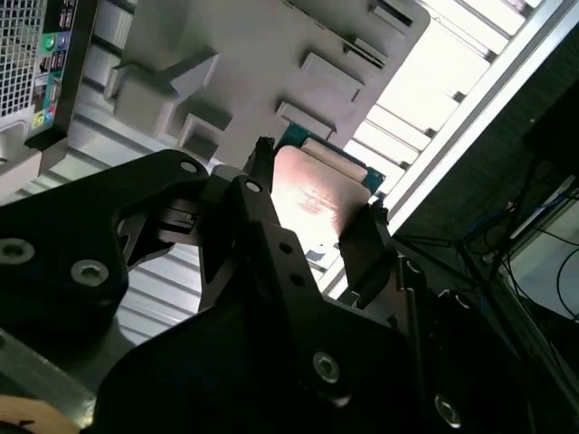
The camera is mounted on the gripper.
Give me the depth of the fixture plate near [253, 55]. (in mm)
The scene depth at the fixture plate near [253, 55] is 312 mm.
Give me the depth of the cpu near [317, 194]. (in mm)
The scene depth at the cpu near [317, 194] is 150 mm.
Give me the depth of pixel [58, 133]. (in mm)
The scene depth at pixel [58, 133] is 342 mm.
Give me the depth of pixel [284, 78]. (in mm)
The scene depth at pixel [284, 78] is 321 mm.
Give me the depth of pixel [232, 268]. (in mm)
The scene depth at pixel [232, 268] is 93 mm.
Give me the depth of pixel [521, 225]. (in mm)
The scene depth at pixel [521, 225] is 1098 mm.
Estimate depth: pixel [437, 323]. (in mm)
The depth of pixel [437, 323] is 93 mm.
Need depth of pixel [516, 142] from the camera. (in mm)
Looking through the camera, pixel [516, 142] is about 1189 mm away.
